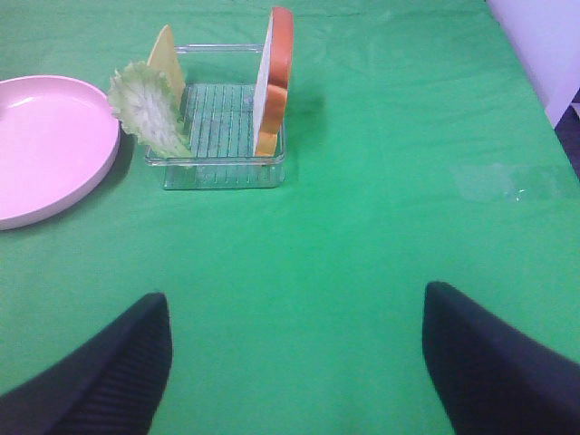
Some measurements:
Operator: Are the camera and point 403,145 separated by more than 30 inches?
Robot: Nope.
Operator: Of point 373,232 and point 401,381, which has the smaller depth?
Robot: Point 401,381.
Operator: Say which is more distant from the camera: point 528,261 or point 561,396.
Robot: Point 528,261.
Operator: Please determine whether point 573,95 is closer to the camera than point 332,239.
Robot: Nope.
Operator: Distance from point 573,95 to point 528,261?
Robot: 11.0 inches.
